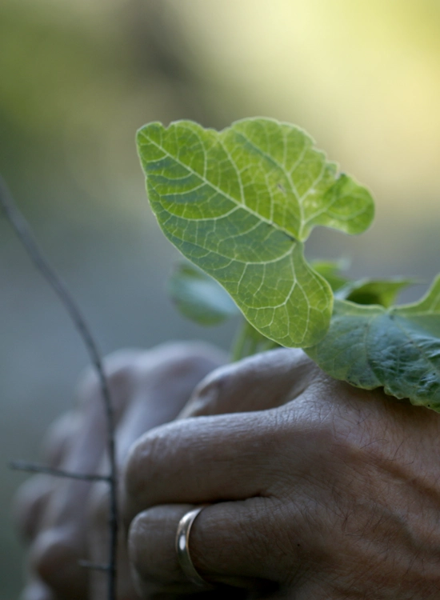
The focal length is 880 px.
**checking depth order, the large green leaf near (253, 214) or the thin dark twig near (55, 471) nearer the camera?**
The large green leaf

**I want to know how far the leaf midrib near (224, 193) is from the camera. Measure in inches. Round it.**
9 inches

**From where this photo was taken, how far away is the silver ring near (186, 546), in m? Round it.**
0.24 metres

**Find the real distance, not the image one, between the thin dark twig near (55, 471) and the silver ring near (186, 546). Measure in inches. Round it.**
2 inches

